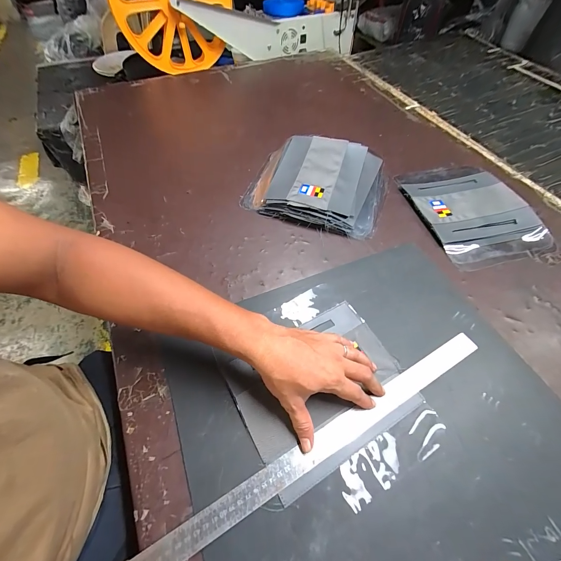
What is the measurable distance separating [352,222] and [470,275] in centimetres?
22.9

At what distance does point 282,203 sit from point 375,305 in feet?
0.862

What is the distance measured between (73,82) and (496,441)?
1.672m

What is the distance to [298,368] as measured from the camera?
30.5 cm

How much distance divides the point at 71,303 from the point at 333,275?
1.214ft

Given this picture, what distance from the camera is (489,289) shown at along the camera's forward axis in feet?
1.559

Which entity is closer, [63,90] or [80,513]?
[80,513]

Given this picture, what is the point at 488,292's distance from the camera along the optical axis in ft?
1.547

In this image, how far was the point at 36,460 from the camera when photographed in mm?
250

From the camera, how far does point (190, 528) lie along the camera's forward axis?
28.8 centimetres

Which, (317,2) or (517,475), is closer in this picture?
(517,475)

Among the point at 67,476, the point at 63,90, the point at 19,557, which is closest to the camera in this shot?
the point at 19,557

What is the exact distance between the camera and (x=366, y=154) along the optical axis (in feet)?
2.068

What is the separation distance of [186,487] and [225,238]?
379 millimetres

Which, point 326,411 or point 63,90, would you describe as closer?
point 326,411

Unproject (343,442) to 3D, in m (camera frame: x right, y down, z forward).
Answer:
(0.076, 0.197, 0.335)

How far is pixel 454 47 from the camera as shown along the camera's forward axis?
1096 millimetres

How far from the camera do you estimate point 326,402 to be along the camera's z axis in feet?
1.188

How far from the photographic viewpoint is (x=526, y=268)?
503 millimetres

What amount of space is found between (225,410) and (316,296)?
0.216m

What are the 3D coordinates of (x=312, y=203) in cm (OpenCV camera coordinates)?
(6.2, -15.0, 54.0)

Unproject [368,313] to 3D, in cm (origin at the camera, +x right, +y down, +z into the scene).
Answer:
(14.0, 5.2, 43.9)

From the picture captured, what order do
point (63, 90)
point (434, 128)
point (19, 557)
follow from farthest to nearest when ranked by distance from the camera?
point (63, 90)
point (434, 128)
point (19, 557)
